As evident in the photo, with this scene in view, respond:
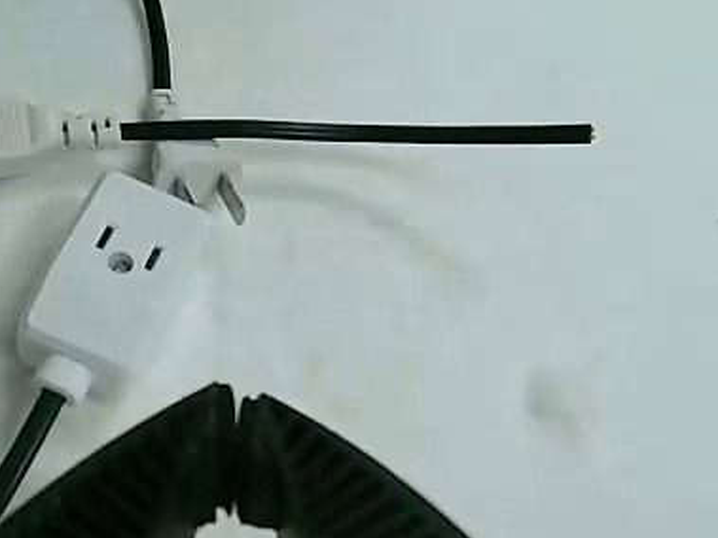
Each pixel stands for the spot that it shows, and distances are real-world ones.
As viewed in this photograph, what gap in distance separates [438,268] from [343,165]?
41 millimetres

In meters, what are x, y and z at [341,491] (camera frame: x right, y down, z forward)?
(-0.002, 0.029, 0.111)

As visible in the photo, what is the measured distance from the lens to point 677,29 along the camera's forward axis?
1.143 feet

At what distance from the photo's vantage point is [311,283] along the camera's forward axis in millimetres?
226

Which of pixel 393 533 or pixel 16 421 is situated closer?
pixel 393 533

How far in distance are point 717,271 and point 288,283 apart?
14.2 centimetres

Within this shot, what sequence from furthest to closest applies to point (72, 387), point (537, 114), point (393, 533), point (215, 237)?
point (537, 114)
point (215, 237)
point (72, 387)
point (393, 533)

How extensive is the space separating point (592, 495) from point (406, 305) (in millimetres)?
66

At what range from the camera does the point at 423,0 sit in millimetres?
305

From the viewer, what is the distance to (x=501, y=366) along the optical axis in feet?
0.769

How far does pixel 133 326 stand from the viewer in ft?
0.589

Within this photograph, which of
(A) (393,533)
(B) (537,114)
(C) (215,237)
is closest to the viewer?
(A) (393,533)

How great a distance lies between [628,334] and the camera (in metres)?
0.257

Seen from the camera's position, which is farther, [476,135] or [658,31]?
[658,31]

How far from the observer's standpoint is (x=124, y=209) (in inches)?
7.59

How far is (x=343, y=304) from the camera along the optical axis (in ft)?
0.742

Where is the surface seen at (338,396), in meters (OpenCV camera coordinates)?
(-0.005, 0.032, 0.211)

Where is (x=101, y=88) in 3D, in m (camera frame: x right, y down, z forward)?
(-0.071, -0.050, 0.234)

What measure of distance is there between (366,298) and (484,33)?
0.125m

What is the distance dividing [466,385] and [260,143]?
0.291ft

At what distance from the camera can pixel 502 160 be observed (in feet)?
0.909

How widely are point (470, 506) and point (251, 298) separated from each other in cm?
7.4

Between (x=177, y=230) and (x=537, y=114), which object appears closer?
(x=177, y=230)
